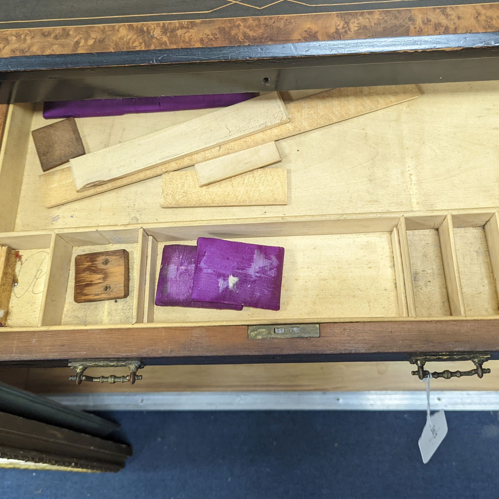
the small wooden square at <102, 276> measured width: 56 mm
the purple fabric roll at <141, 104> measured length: 255 mm
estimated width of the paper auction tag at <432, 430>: 28 mm
